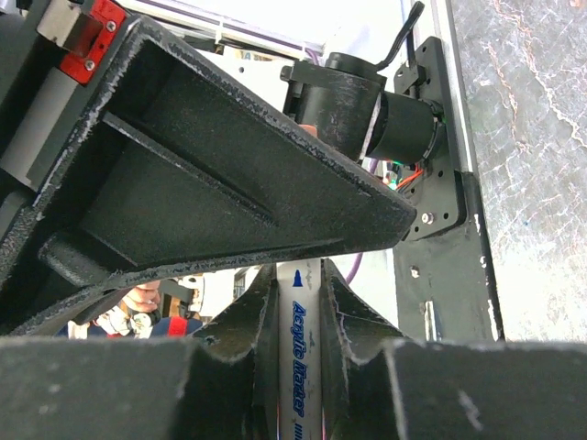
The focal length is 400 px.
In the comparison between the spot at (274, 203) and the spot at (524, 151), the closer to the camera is the spot at (274, 203).
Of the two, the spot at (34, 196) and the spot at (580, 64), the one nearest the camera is the spot at (34, 196).
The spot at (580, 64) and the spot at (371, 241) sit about 25 cm from each other.
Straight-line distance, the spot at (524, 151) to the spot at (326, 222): 24 cm.
